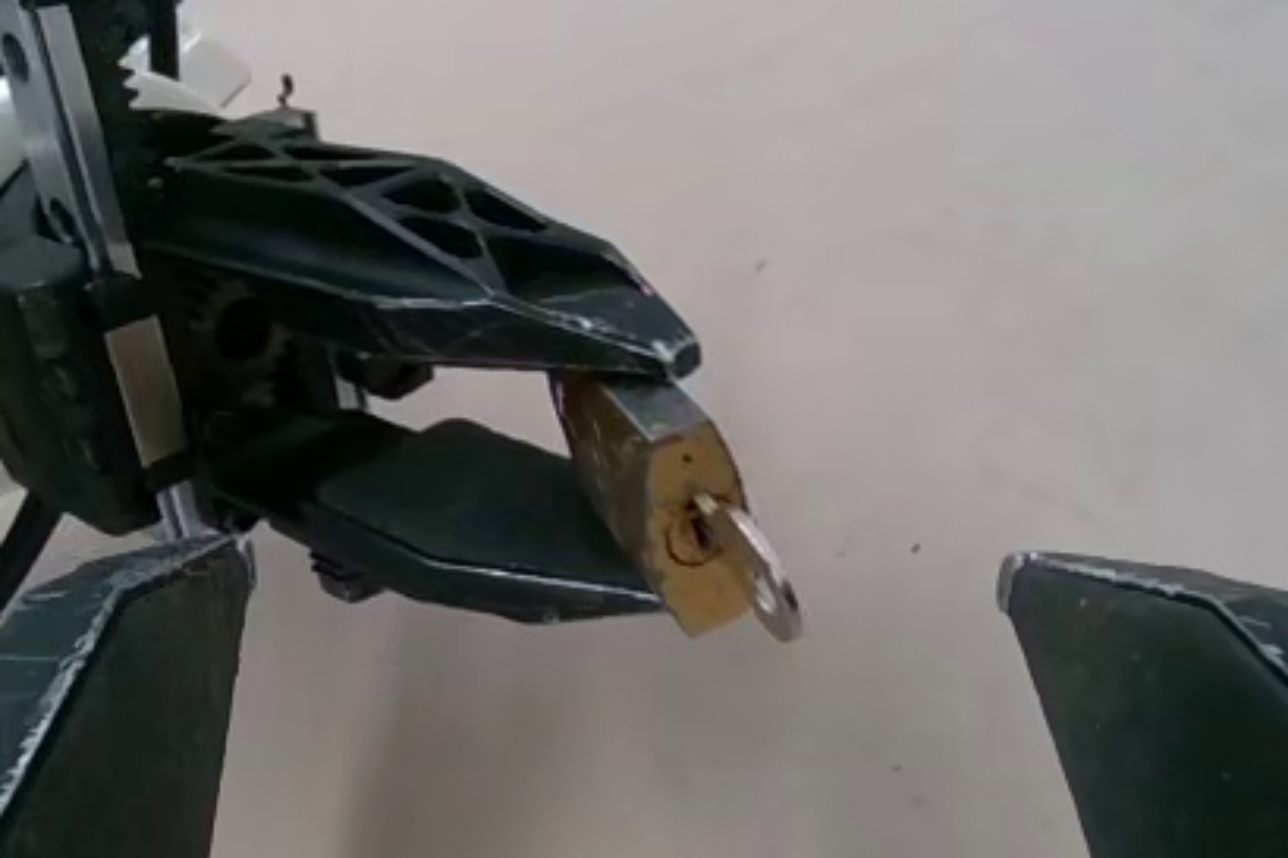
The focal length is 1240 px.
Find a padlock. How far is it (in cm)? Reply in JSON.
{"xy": [648, 482], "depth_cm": 12.3}
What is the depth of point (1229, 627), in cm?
7.5
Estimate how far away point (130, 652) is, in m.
0.076
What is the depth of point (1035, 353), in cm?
23.2
